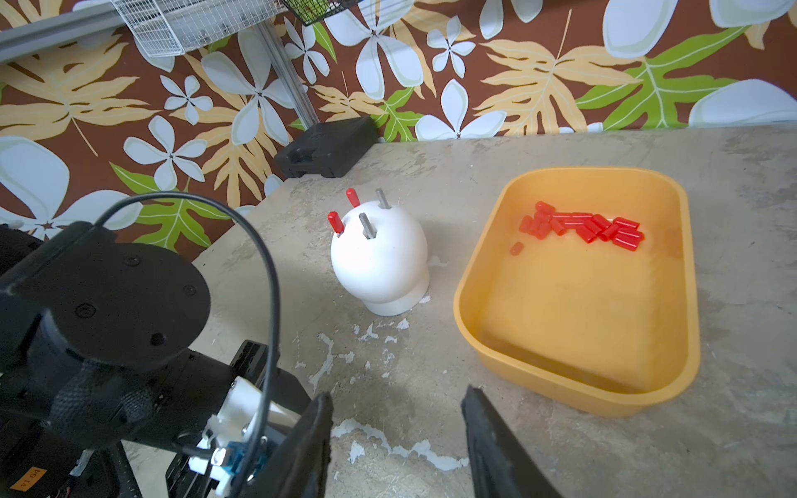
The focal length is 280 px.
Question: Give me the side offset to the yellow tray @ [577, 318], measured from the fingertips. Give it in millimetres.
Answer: right: 175 millimetres

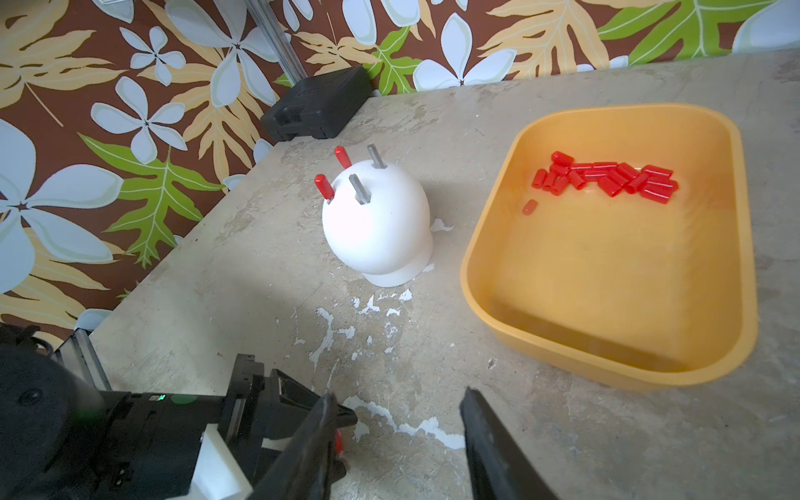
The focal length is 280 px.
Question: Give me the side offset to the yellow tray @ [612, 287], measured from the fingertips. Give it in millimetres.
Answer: right: 182 millimetres

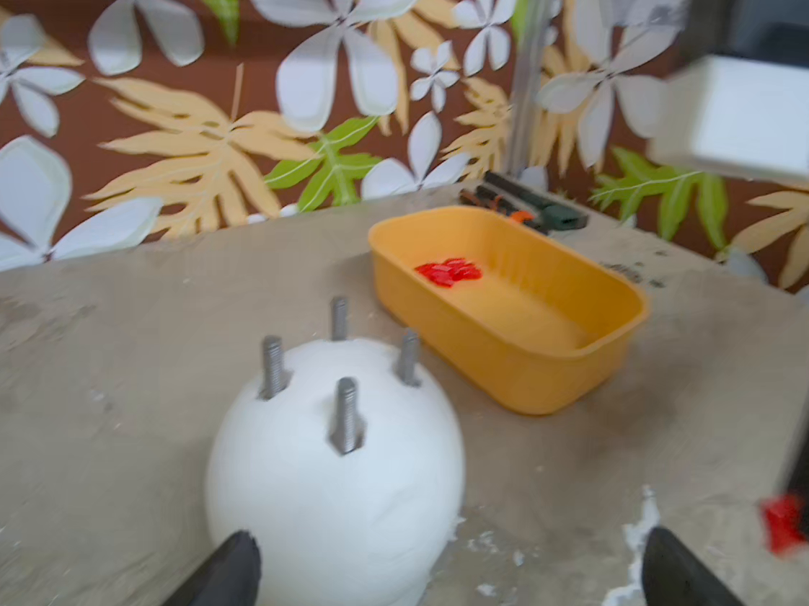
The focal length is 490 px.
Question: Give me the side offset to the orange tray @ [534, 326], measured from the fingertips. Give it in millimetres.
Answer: right: 77 millimetres

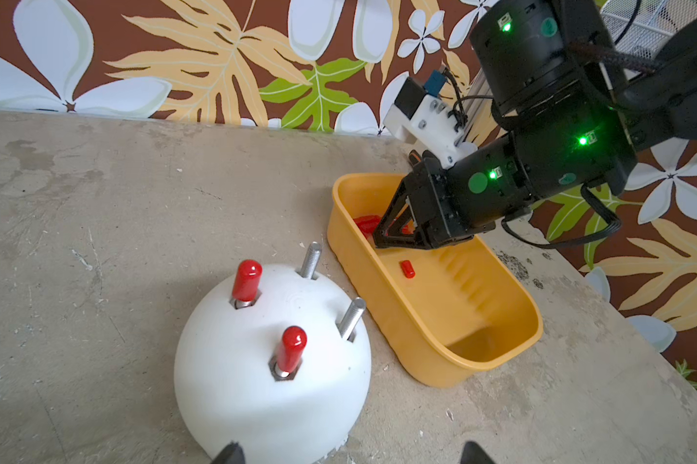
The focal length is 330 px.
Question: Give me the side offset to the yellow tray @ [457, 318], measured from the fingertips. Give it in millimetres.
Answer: right: 121 millimetres

